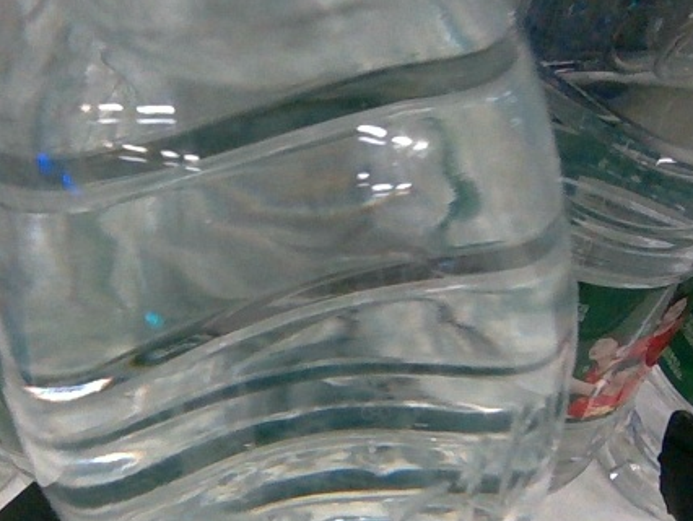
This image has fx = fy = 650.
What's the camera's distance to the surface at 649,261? 13 cm
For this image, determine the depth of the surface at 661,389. 18 cm
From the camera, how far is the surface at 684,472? 9 cm
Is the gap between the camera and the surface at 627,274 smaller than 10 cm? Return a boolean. false
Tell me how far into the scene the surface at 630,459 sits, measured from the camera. 21 cm
